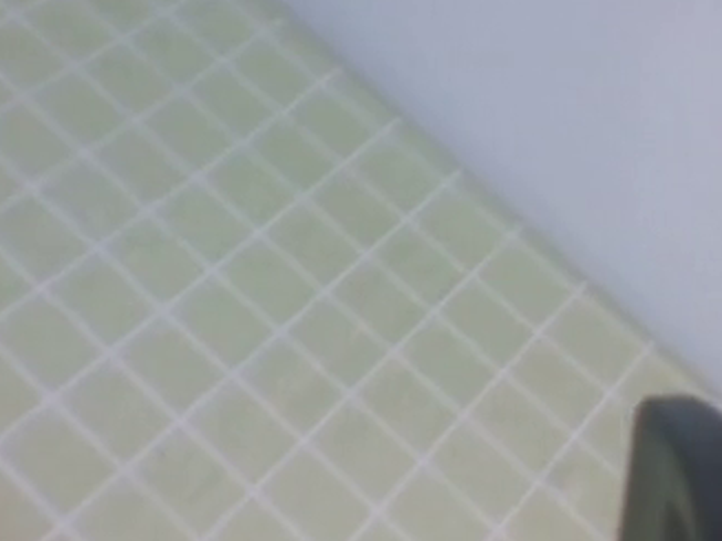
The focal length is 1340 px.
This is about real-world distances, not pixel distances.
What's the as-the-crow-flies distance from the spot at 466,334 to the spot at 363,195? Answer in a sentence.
It comes to 98mm.
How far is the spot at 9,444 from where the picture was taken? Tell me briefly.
Roughly 586mm from the viewpoint.
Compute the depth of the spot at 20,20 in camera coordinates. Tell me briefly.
Close to 735mm.
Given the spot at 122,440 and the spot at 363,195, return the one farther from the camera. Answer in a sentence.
The spot at 363,195 is more distant.
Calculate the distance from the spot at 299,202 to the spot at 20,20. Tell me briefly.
Somewhere around 187mm.
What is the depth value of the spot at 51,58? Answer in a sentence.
It's about 727mm away.
